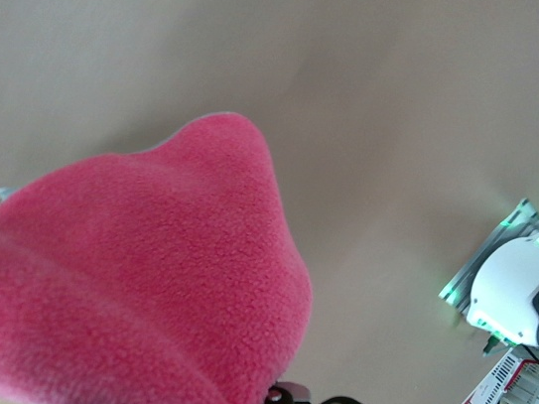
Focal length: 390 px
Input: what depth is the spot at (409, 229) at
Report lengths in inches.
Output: 20
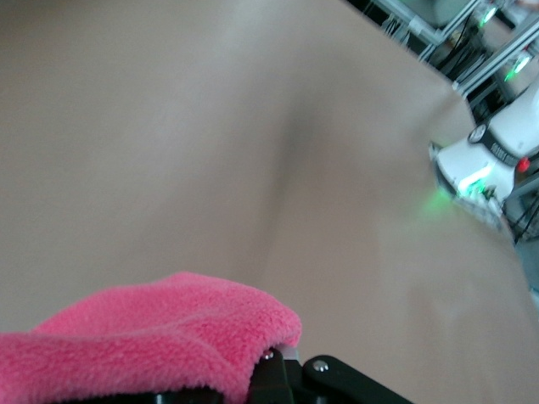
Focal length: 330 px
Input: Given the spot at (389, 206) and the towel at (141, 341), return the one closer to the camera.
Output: towel at (141, 341)
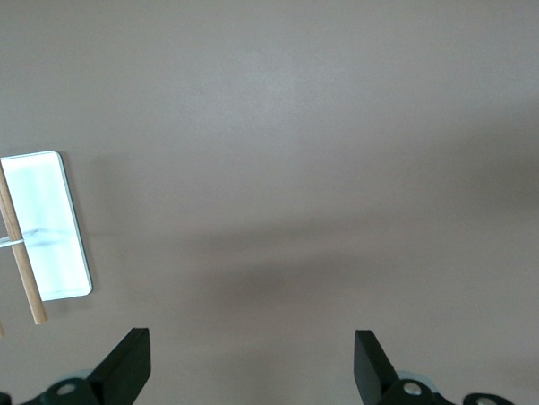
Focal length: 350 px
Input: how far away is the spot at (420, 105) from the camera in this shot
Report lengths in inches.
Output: 21
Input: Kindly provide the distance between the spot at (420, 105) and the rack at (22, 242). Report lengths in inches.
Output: 24
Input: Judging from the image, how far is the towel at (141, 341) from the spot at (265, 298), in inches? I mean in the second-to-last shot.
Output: 2
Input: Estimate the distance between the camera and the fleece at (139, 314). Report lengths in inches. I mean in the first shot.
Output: 5
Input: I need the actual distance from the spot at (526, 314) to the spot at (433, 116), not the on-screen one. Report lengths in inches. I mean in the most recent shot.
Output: 15
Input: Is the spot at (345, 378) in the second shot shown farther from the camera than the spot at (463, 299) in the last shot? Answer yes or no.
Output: No.
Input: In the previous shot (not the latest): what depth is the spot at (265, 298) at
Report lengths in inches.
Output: 5
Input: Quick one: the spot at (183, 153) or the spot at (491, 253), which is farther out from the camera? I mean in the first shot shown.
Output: spot at (491, 253)
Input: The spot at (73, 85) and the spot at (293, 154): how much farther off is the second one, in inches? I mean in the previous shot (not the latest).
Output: 6
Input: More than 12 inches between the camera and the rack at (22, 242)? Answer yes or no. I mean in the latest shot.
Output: Yes.
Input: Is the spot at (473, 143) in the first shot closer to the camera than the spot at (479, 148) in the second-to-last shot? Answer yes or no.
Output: Yes.
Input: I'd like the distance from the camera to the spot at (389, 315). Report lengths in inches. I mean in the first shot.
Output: 22
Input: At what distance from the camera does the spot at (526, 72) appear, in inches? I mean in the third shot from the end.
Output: 19
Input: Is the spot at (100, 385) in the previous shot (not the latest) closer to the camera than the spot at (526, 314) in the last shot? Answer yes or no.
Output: Yes.
